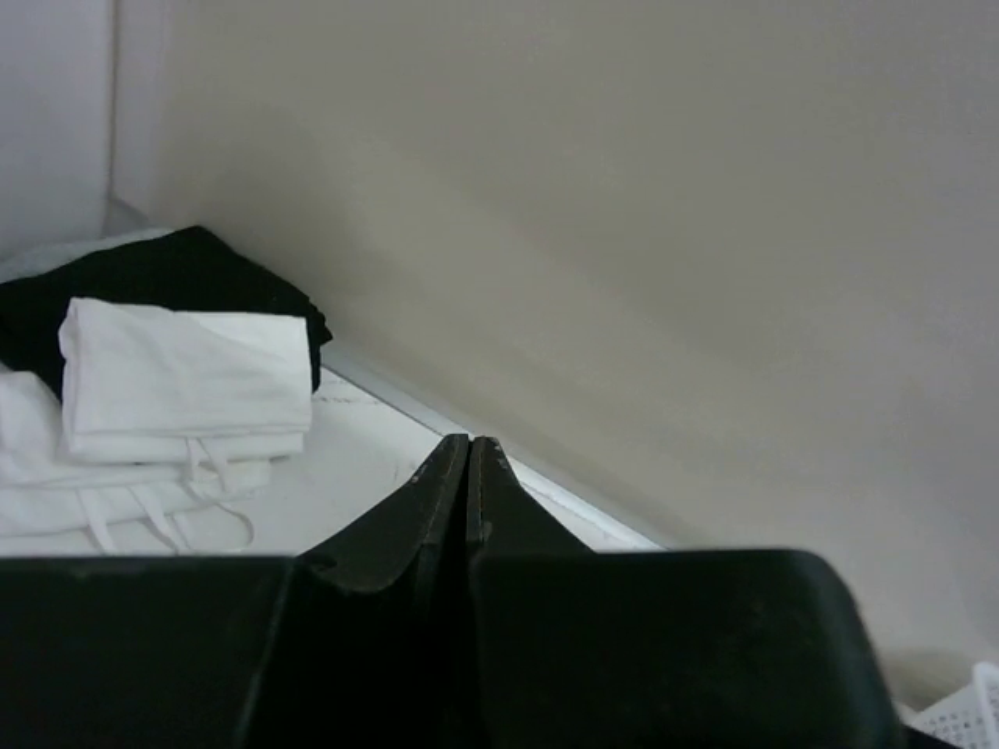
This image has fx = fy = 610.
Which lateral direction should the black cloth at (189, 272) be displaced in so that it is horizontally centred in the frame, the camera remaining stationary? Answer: right
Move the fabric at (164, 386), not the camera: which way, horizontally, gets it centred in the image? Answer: right
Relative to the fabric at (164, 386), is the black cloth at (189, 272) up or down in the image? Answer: up
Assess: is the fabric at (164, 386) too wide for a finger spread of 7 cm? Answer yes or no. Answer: yes
